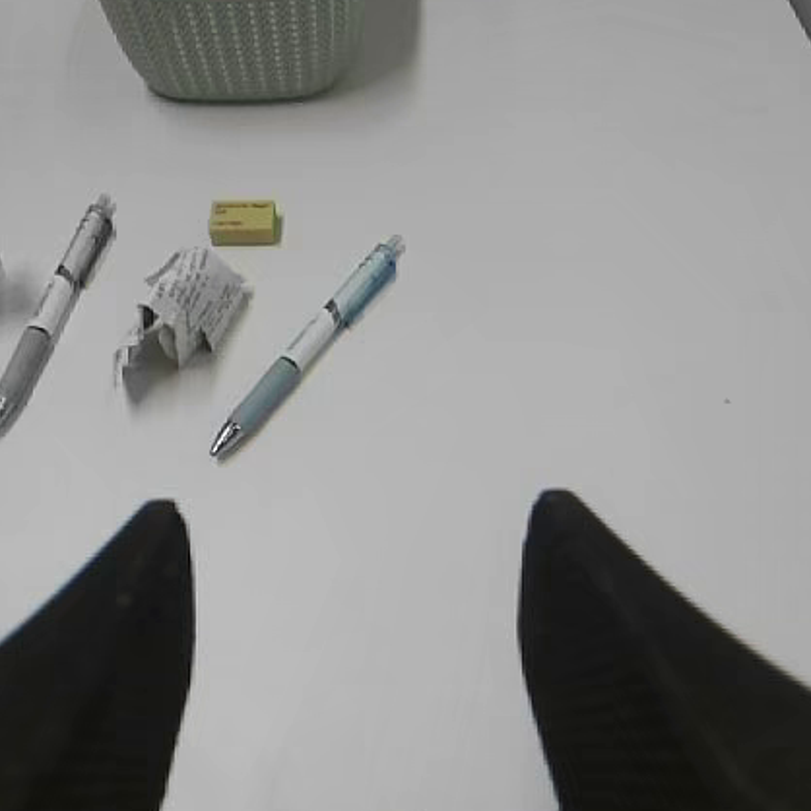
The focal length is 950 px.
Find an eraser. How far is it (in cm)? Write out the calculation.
Location: (237, 222)
Edge pixels: (210, 223), (278, 223)
Apparent size = 278 - 210 = 68 px
True size ≈ 3.4 cm
Depth = focal length · true size / apparent size = 950 · 3.4 / 68 = 47.5 cm
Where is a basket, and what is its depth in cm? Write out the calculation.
Location: (251, 18)
Edge pixels: (109, 20), (359, 20)
Apparent size = 359 - 109 = 250 px
True size ≈ 13.1 cm
Depth = focal length · true size / apparent size = 950 · 13.1 / 250 = 49.8 cm
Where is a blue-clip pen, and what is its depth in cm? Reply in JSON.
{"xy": [375, 270], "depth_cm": 44.6}
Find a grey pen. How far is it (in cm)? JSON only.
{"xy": [96, 231], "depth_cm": 47.2}
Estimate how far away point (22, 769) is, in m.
0.067
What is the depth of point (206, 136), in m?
0.523
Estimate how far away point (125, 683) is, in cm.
9.1
